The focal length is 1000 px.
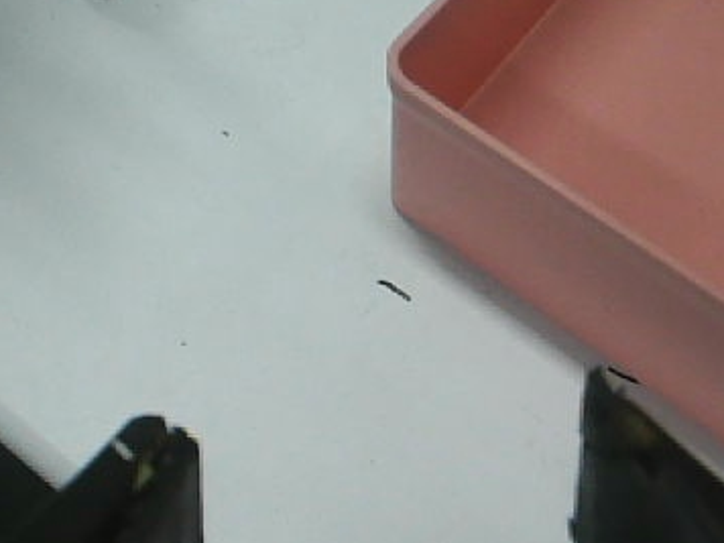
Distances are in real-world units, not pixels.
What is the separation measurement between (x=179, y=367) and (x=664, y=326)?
18.0 cm

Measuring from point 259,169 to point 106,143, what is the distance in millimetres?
66

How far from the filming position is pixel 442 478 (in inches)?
15.00

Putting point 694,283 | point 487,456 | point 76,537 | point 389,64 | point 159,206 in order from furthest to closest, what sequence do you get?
point 159,206 → point 487,456 → point 389,64 → point 694,283 → point 76,537

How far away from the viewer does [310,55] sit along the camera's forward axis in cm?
45.2

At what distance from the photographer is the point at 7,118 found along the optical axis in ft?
1.395

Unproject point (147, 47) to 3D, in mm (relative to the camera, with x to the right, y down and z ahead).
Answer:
(-97, -101, 446)

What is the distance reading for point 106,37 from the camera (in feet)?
1.465

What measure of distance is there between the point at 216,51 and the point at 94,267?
0.381 ft

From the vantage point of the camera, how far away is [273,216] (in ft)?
1.373

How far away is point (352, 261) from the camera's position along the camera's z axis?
0.414 meters

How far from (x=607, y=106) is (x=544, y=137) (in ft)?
0.114

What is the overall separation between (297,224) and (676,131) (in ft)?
0.577

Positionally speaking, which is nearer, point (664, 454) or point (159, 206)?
point (664, 454)

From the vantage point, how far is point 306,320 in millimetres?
401

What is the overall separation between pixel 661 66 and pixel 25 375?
0.308m

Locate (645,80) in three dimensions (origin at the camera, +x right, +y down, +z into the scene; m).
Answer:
(0.130, -0.088, 0.456)

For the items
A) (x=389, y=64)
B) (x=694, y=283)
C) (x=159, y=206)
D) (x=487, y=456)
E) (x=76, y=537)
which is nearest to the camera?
(x=76, y=537)

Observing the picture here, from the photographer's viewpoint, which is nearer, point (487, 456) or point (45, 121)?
point (487, 456)

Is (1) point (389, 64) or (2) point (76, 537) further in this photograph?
(1) point (389, 64)

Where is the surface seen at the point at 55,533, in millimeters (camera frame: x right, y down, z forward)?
(-26, 22, 87)

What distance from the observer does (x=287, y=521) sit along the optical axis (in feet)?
1.215

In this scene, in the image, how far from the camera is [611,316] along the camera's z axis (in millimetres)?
367
